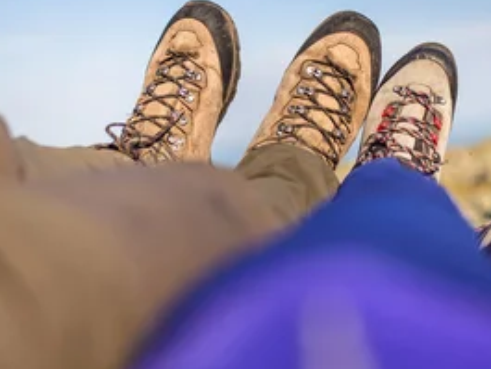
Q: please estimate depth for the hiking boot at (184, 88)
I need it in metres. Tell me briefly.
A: The depth of the hiking boot at (184, 88) is 1.269 m.
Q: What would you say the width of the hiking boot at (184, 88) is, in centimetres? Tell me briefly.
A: To grasp the hiking boot at (184, 88), the gripper must open about 10.5 cm.
